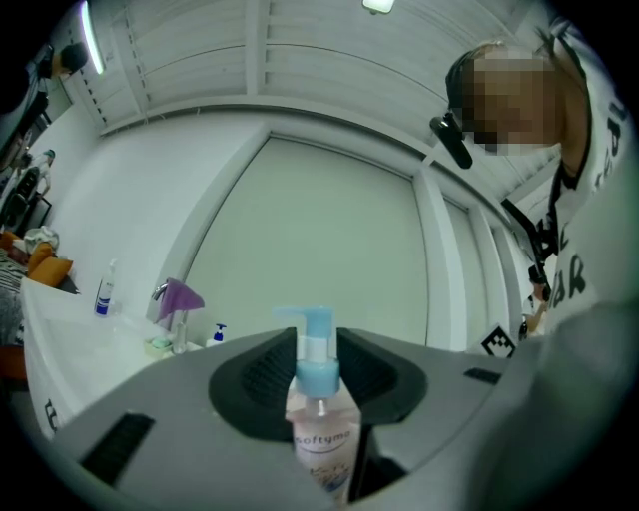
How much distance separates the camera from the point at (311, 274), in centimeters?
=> approximately 84.3 centimeters
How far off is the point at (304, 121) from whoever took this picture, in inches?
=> approximately 46.7 inches
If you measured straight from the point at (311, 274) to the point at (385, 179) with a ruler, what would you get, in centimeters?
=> approximately 123.6 centimeters
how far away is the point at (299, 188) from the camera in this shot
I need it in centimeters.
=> approximately 106.6 centimeters
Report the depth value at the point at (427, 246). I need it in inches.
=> approximately 42.6 inches
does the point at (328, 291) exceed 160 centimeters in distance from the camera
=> no
